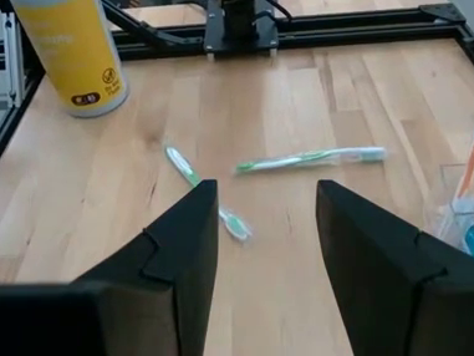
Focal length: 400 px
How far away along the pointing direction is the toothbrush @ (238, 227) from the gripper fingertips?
29.0 centimeters
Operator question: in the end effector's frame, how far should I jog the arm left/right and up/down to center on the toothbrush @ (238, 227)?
left 0.7 centimeters / down 20.6 centimeters
